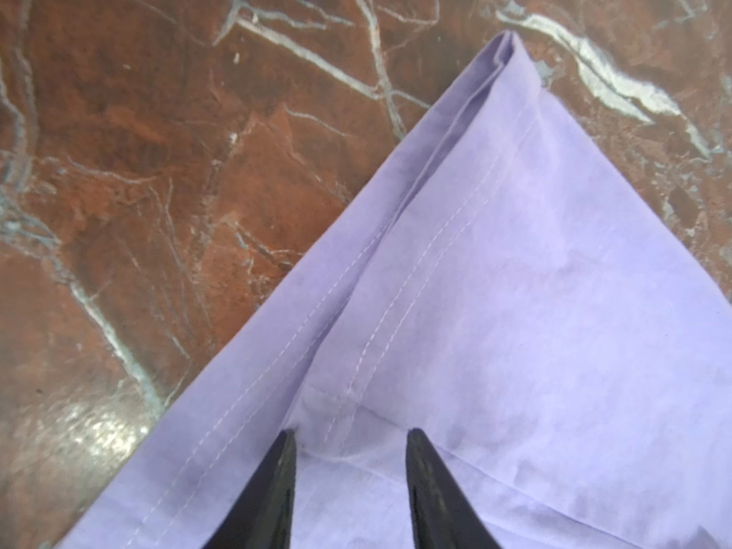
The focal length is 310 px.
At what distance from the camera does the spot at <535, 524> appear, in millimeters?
~123 millimeters
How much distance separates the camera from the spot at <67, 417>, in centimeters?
~8 centimeters
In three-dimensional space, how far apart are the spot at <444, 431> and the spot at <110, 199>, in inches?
~5 inches
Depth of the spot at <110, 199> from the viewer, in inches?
~3 inches
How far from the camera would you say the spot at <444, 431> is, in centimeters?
~11 centimeters
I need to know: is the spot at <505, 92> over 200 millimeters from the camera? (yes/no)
no
